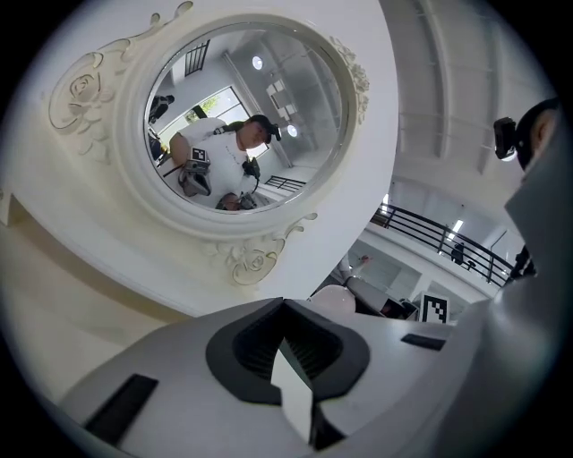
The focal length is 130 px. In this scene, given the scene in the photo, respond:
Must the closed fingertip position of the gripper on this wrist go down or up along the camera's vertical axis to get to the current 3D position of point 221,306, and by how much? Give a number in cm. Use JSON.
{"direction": "down", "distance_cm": 10.4}

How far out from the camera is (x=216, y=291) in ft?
0.88

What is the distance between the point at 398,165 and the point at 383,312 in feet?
16.87

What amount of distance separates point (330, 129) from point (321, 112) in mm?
61

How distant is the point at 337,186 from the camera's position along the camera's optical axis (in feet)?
1.48

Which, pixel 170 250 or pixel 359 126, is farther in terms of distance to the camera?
pixel 359 126

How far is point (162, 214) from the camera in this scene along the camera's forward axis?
0.18m

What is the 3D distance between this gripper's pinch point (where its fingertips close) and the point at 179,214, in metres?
0.23

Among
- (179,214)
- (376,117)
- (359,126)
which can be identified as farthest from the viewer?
(376,117)

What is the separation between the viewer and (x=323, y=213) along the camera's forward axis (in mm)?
464

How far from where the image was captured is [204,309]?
18.9cm

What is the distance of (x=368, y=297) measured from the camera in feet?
0.62

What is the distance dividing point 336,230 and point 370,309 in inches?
17.39

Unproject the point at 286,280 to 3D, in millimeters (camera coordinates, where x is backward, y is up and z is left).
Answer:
(-510, -201, 0)

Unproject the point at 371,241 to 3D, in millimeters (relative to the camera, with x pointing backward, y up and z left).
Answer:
(-2593, -248, -1789)

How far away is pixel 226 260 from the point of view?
11.88 inches

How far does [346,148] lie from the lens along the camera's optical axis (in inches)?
15.06

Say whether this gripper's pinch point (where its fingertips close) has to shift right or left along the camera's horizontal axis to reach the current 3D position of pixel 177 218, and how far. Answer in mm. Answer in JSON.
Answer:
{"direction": "left", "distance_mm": 197}

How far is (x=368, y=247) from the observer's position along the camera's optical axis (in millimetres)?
2711

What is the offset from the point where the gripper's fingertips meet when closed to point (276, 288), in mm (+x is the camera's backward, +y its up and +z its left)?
(-374, -170, 48)

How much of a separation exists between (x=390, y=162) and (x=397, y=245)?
220.6 centimetres

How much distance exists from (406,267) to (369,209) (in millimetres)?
2402

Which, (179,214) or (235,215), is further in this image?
(235,215)

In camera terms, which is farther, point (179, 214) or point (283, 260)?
point (283, 260)

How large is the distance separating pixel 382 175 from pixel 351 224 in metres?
0.45

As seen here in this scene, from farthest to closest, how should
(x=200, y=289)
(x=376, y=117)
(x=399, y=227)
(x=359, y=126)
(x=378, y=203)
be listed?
(x=399, y=227)
(x=378, y=203)
(x=376, y=117)
(x=359, y=126)
(x=200, y=289)

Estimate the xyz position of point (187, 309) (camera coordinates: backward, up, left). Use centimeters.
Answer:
(-15.9, -12.2, 15.0)
